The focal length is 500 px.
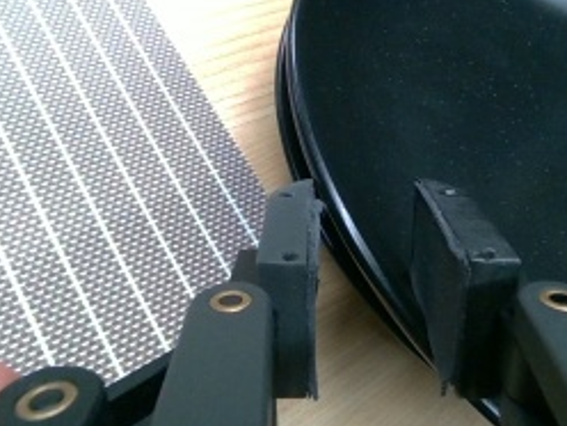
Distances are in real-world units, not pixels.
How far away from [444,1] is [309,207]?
150 millimetres

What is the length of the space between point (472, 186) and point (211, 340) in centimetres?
13.7

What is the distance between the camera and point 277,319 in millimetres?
78

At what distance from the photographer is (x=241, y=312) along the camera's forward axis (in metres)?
0.069

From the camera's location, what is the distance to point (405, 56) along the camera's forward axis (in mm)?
185

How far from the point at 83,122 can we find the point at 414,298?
0.116 metres

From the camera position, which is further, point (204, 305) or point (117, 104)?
point (117, 104)

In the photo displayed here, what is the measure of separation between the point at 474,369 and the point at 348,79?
0.115 m

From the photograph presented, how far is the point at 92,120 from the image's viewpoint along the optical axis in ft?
0.532

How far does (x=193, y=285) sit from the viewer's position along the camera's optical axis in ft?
0.487

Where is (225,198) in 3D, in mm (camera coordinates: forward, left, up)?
(164, 19, 5)

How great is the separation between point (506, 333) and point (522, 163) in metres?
0.133

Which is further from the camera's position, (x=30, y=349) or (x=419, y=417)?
(x=419, y=417)

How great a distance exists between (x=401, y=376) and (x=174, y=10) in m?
0.156

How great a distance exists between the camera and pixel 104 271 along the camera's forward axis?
0.143 m

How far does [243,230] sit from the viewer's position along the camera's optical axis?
0.525 feet

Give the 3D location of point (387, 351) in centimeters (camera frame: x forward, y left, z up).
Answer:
(15.8, -3.3, -4.4)

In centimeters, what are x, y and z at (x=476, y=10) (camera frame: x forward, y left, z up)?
(20.3, -8.3, 8.7)

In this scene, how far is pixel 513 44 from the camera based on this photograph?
0.674 feet

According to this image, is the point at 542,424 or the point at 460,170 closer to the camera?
the point at 542,424

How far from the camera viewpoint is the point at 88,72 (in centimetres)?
16.9

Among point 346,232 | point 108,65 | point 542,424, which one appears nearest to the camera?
point 542,424

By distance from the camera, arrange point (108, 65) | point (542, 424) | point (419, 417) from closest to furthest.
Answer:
point (542, 424) < point (419, 417) < point (108, 65)
